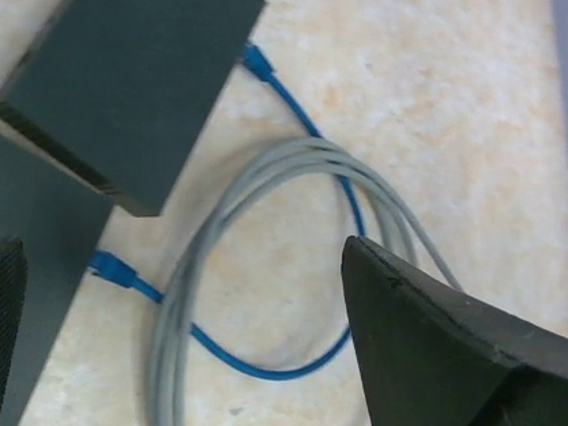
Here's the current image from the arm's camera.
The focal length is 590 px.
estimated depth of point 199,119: 324 mm
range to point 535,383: 75 mm
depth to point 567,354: 85 mm
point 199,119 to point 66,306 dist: 126 mm
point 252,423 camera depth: 382 mm
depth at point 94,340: 303 mm
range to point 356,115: 468 mm
